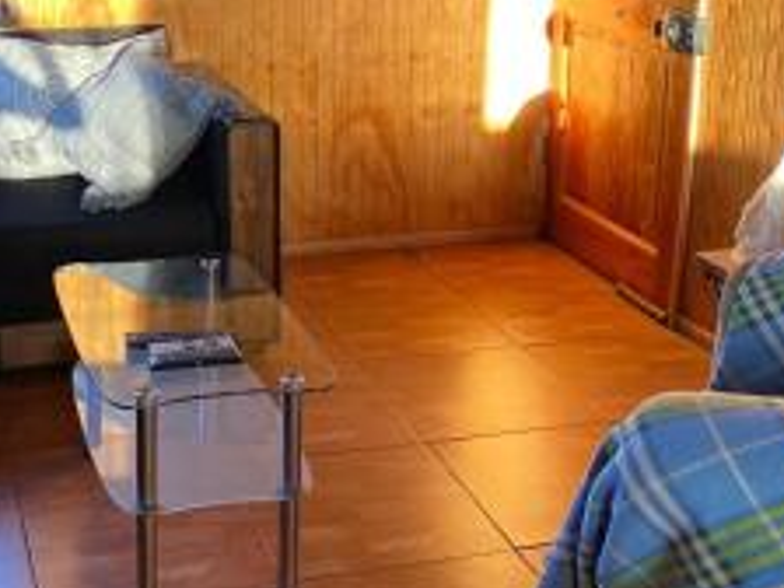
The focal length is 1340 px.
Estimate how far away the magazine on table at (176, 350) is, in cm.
270.3
